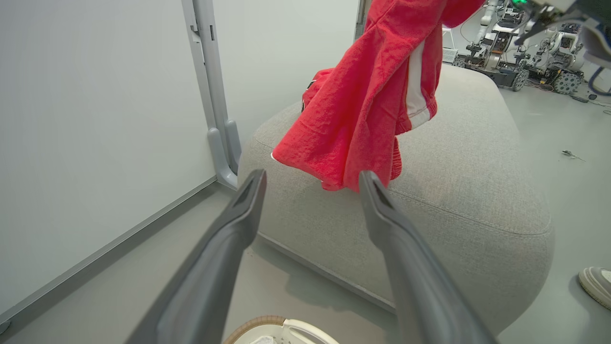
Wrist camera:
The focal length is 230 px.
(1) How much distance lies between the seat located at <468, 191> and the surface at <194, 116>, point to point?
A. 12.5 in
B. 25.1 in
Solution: B.
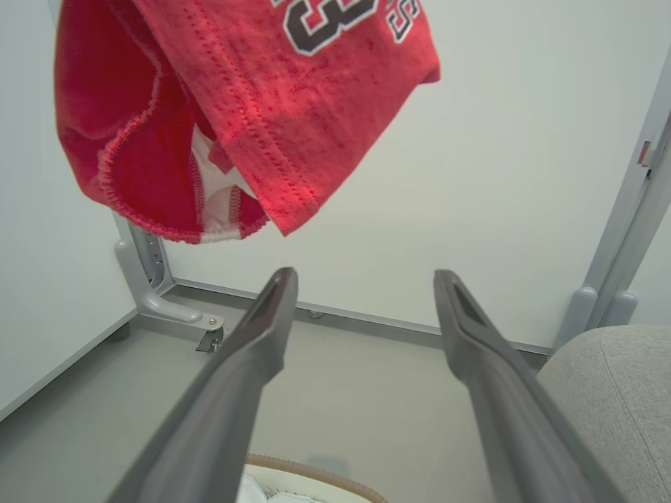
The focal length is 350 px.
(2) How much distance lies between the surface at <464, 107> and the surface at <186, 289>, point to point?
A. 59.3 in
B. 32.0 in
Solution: B.
